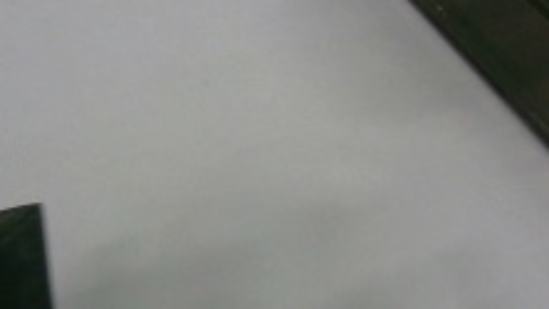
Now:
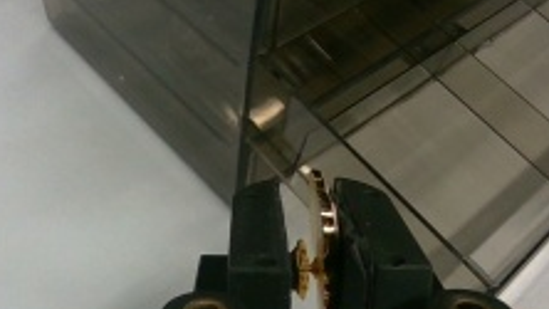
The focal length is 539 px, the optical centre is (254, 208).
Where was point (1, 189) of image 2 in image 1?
[309, 86]
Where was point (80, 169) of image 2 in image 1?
[389, 84]
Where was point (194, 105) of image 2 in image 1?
out of view
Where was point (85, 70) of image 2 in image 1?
out of view
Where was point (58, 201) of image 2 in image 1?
[366, 110]
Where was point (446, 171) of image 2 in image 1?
out of view
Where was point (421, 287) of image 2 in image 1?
on the gripper
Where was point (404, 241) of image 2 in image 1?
on the gripper
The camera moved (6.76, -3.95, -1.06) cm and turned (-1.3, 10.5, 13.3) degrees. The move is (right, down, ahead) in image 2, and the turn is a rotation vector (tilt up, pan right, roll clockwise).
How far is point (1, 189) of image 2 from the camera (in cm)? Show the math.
In image 1: (309, 86)
Lens distortion: small
Corrected for the turn = (309, 86) rotated by (1.3, -10.5, -13.3) degrees = (180, 75)
Disparity in x = 180 - 1 = 179 px
Pixels from centre = 180 - 254 = -74 px
Depth = (focal length · move right - pixels from centre · move ahead) / disparity = (539 · 6.76 - (-74) · (-1.06)) / 179 = (3643.64 - 78.44) / 179 = 3565.2 / 179 = 19.9 cm
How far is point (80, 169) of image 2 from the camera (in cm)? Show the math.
In image 1: (389, 84)
Lens distortion: small
Corrected for the turn = (389, 84) rotated by (1.3, -10.5, -13.3) degrees = (256, 58)
Disparity in x = 256 - 80 = 176 px
Pixels from centre = 256 - 254 = 2 px
Depth = (focal length · move right - pixels from centre · move ahead) / disparity = (539 · 6.76 - 2 · (-1.06)) / 176 = (3643.64 - (-2.12)) / 176 = 3645.76 / 176 = 20.7 cm
